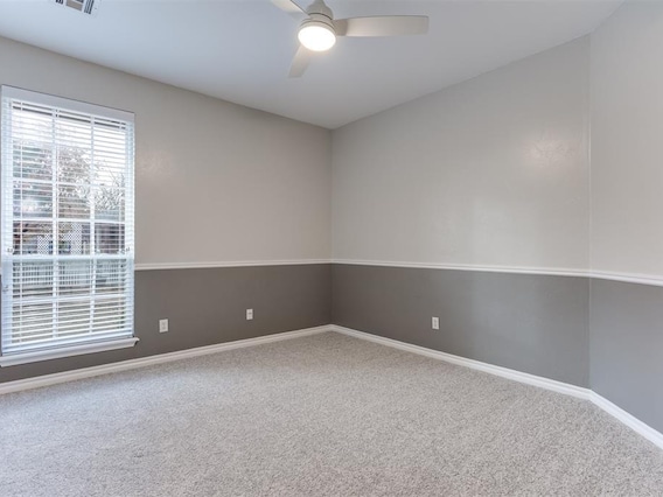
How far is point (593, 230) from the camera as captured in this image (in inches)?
97.8

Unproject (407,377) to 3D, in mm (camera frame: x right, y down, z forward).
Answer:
(658, 1106, 3037)

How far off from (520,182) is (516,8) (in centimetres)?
125

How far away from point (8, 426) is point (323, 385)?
2.01 meters

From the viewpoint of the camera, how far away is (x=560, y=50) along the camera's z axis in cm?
264

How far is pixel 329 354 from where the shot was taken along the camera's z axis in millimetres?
3723

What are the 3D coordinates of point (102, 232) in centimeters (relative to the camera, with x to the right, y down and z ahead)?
(-200, -14, 323)

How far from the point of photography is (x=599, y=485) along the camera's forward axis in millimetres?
1616

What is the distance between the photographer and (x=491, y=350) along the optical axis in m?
3.11

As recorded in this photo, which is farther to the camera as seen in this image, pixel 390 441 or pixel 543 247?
pixel 543 247

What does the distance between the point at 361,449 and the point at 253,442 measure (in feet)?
2.00

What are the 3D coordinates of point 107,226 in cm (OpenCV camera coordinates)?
(-197, -19, 326)

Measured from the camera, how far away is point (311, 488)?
5.43 feet

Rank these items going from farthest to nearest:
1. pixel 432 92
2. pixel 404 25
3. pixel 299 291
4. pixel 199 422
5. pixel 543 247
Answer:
pixel 299 291 → pixel 432 92 → pixel 543 247 → pixel 199 422 → pixel 404 25

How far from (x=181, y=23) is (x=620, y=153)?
308 cm

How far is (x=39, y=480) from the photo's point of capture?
5.80 feet

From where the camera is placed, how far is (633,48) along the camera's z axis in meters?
2.14

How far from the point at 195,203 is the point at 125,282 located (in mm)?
978

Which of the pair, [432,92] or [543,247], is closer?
[543,247]

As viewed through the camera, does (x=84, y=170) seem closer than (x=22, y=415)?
No

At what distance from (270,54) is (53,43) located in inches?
64.5

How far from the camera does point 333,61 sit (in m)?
2.98

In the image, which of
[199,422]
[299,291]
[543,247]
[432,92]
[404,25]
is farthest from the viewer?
[299,291]
